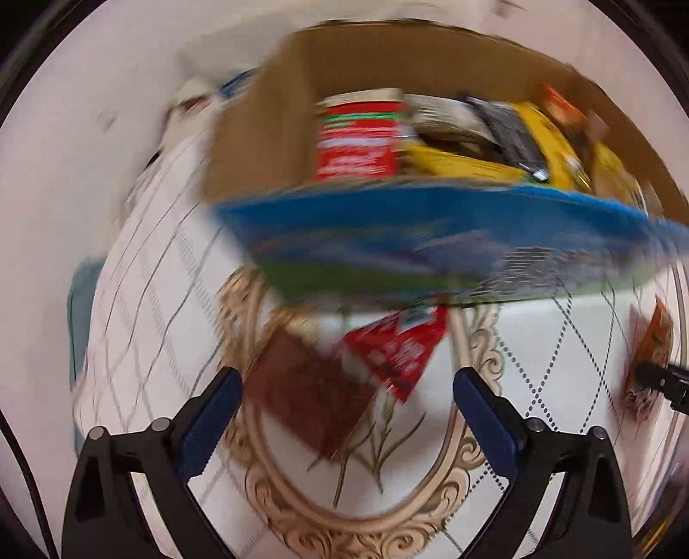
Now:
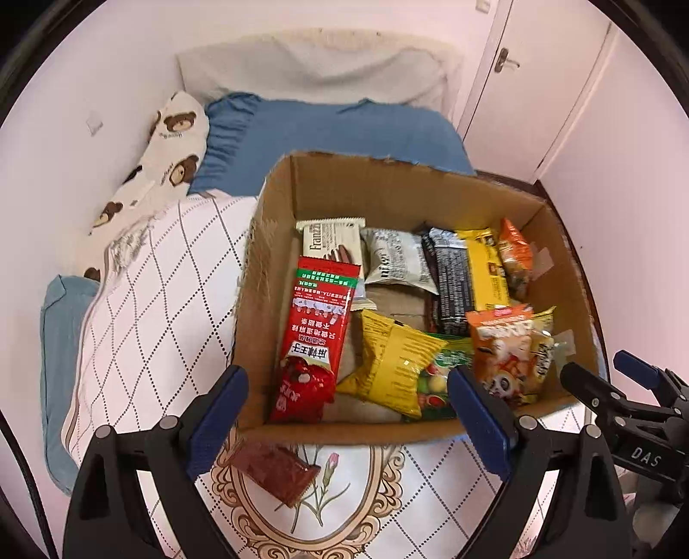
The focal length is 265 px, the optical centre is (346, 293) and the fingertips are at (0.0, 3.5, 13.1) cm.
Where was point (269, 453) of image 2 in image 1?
[299, 366]
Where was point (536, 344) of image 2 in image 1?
[625, 186]
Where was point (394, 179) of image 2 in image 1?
[418, 42]
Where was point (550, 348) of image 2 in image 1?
[639, 198]
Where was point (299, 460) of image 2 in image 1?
[344, 378]
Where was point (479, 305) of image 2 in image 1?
[545, 151]
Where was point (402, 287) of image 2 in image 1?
[454, 136]
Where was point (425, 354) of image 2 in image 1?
[504, 177]
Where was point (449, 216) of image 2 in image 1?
[486, 84]
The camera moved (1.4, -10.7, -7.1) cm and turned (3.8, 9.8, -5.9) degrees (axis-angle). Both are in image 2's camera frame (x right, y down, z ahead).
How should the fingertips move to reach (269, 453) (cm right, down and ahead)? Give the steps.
In image 1: (299, 366)
Lens distortion: too large to triangulate
Depth by eye ~ 22.4 cm
Right of the camera ~ -7.8 cm
Down from the camera ~ 16.3 cm
Offset = (right, down, depth) - fingertips = (-7.8, 16.3, 22.4) - (0.0, 3.5, 13.1) = (-7.8, 12.8, 9.3) cm
Between the fingers? no
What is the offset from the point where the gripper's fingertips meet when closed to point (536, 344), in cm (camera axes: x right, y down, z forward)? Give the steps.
In image 1: (625, 186)
Lens distortion: too large to triangulate
Depth by eye ~ 22.8 cm
Right of the camera ~ 20.6 cm
Down from the camera ~ 5.6 cm
Offset = (right, down, depth) - fingertips = (20.6, 5.6, 22.8) - (0.0, 3.5, 13.1) = (20.6, 2.1, 9.7) cm
Between the fingers? no
